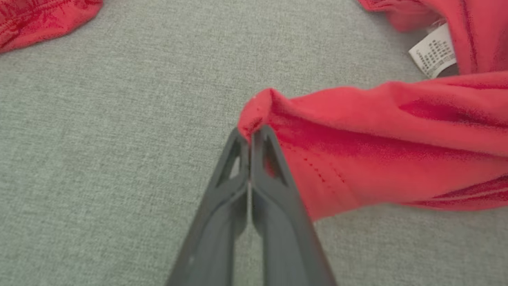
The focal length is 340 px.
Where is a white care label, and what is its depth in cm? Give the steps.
Position in the image: (431, 53)
Opposite edges: (426, 36), (448, 67)
Size in the image = sqrt((448 - 426)^2 + (67 - 36)^2) = 38 px
Real size ≈ 2.5 cm
Depth = focal length * real size / size in the image = 340 * 2.5 / 38 = 22.4 cm
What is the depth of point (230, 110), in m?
0.19
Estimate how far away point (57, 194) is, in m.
0.16
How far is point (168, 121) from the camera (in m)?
0.18
